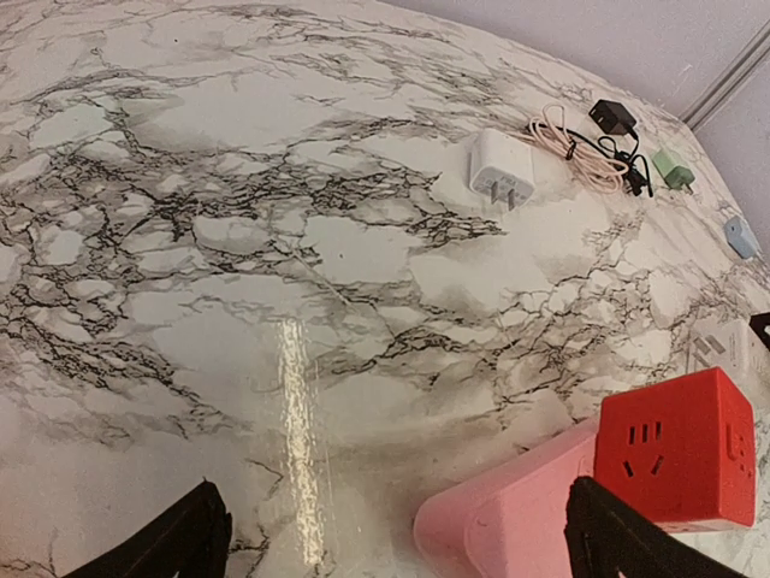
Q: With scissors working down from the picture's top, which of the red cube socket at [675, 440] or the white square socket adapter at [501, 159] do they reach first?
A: the white square socket adapter
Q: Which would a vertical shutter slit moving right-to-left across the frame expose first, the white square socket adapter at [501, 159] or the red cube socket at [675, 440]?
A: the red cube socket
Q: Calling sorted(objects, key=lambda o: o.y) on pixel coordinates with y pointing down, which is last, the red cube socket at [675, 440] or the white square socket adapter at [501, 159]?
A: the red cube socket
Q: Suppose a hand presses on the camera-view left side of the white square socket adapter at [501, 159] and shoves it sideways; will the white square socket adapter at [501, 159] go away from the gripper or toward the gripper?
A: away from the gripper
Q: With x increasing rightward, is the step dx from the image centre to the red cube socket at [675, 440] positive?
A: yes
